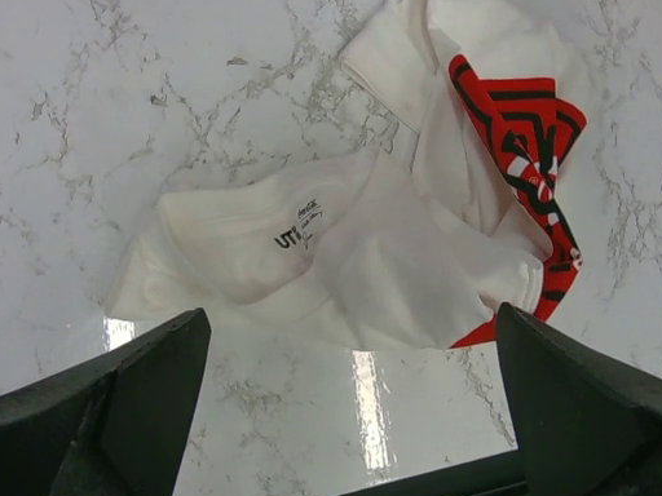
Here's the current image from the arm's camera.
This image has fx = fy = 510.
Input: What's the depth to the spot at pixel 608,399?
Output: about 80 millimetres
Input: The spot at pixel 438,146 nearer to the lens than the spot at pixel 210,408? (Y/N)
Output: N
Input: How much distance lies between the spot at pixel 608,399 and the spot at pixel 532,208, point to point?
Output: about 231 millimetres
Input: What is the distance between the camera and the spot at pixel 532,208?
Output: about 294 millimetres
